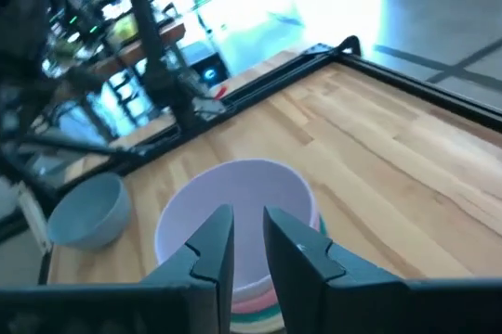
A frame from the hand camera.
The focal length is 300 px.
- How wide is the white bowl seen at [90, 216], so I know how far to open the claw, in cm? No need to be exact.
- ~14 centimetres
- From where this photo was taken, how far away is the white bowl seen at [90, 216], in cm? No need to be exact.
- ~58 centimetres
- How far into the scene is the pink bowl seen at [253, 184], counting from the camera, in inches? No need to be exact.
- ~12 inches
